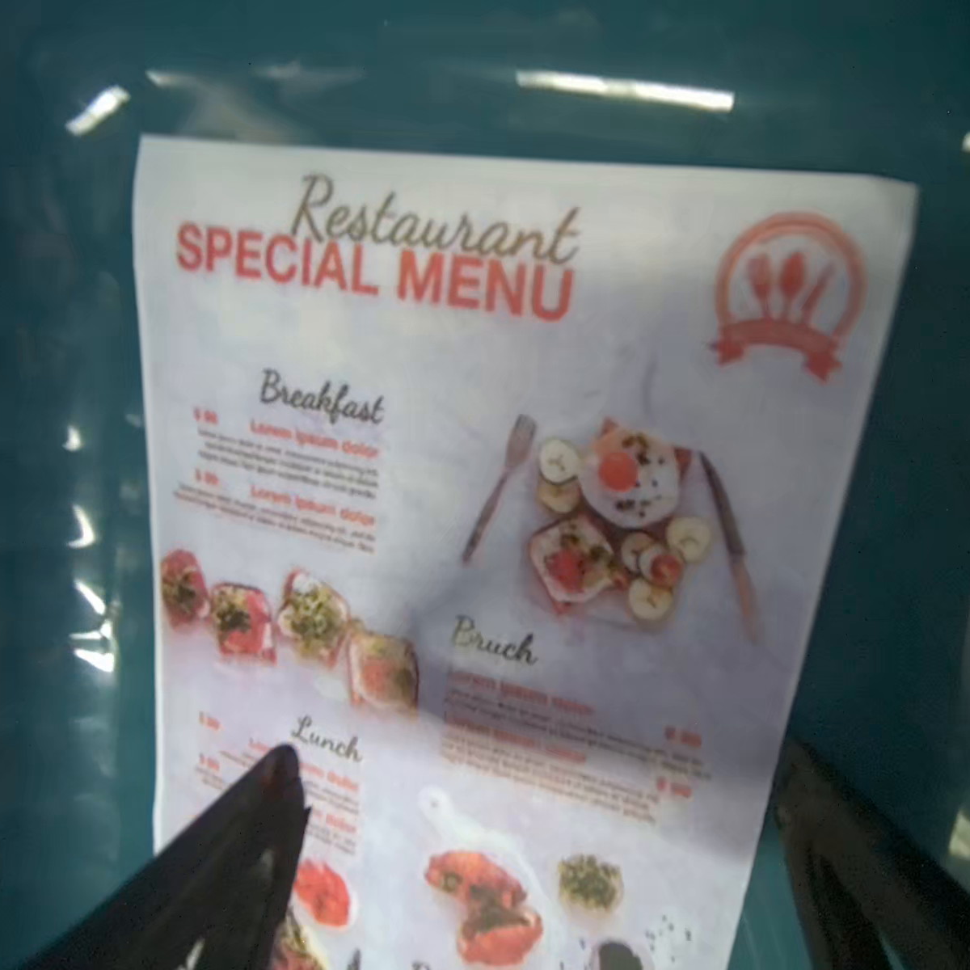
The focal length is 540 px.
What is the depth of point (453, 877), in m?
0.12
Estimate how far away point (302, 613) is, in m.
0.12
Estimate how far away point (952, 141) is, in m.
0.07
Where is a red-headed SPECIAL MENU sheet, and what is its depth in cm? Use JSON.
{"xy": [508, 389], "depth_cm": 9.5}
